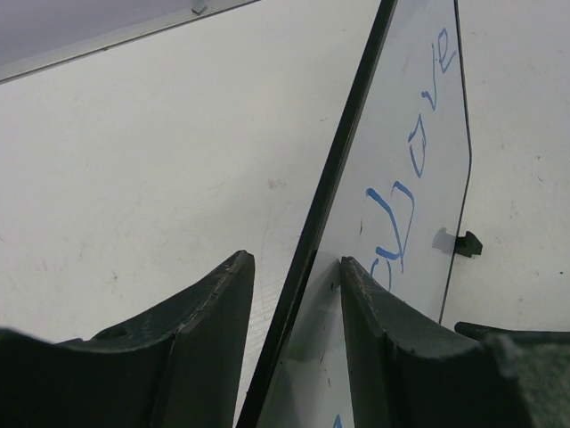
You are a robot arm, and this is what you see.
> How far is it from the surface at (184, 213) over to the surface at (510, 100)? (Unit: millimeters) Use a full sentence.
A straight line from the surface at (184, 213) to the surface at (510, 100) would be 430 mm long.
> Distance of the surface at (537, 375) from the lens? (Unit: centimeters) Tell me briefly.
The depth of the surface at (537, 375) is 3.0 cm.
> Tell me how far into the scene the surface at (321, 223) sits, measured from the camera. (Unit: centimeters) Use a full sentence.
The range from the camera to the surface at (321, 223) is 12.6 cm.
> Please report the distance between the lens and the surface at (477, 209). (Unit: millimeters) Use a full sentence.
Along the camera's viewing axis, the surface at (477, 209) is 430 mm out.
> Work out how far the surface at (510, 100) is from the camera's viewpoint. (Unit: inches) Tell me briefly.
The surface at (510, 100) is at a depth of 18.9 in.
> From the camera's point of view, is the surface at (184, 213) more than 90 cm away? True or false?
False.
